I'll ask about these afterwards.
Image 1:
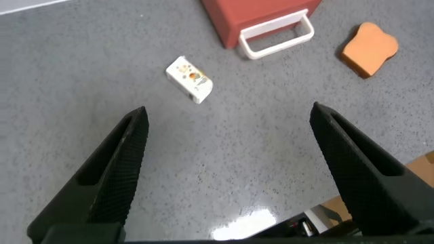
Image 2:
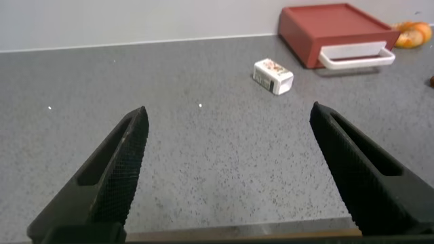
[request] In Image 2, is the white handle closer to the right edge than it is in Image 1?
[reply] yes
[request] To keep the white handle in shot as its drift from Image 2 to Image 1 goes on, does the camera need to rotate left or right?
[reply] left
